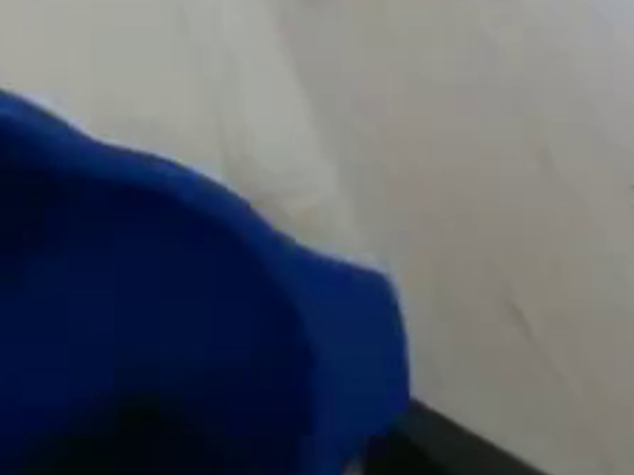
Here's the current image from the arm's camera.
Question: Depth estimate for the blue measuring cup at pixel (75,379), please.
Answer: Close to 93 mm.

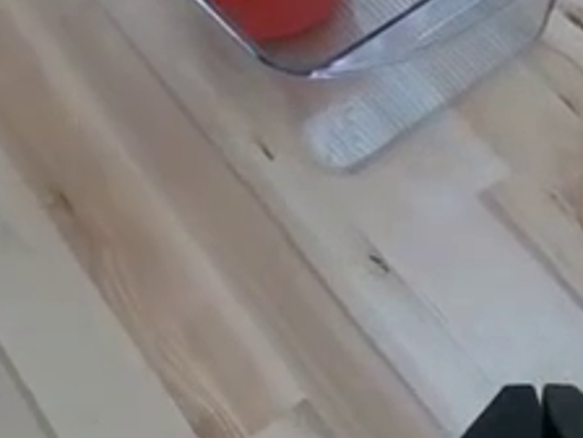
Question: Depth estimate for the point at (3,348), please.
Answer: Close to 380 mm.

